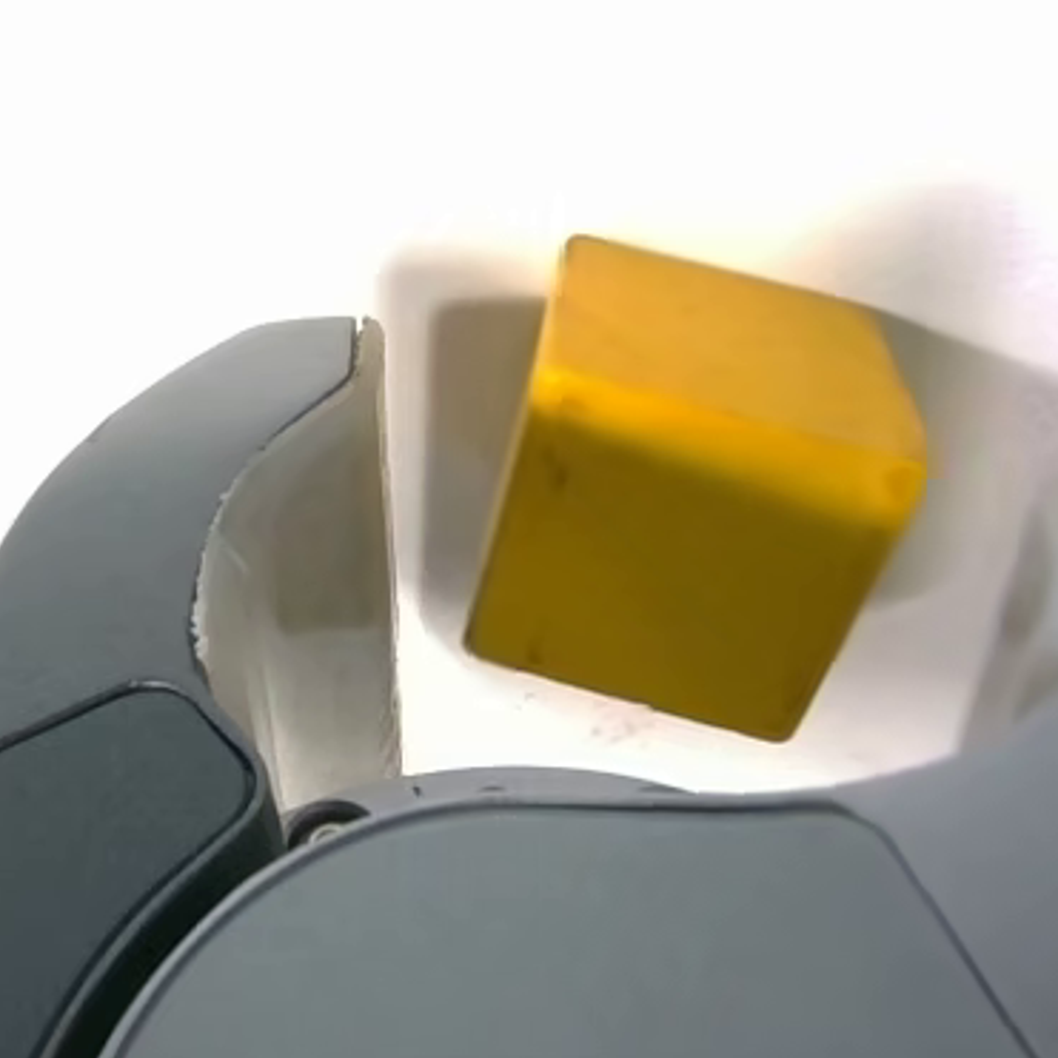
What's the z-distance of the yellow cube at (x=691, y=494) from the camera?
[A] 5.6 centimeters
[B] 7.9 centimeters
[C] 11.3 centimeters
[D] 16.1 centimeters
C

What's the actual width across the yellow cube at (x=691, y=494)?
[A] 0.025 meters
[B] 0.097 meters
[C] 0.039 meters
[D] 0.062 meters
C

